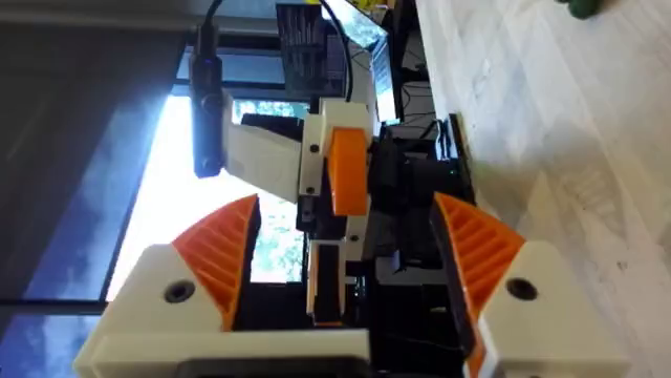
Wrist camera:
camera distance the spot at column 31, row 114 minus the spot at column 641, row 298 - 8.7 feet
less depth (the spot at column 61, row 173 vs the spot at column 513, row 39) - The spot at column 513, row 39
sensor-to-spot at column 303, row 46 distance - 6.8 feet
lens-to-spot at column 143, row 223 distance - 8.3 feet
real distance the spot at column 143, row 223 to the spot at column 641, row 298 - 9.0 feet
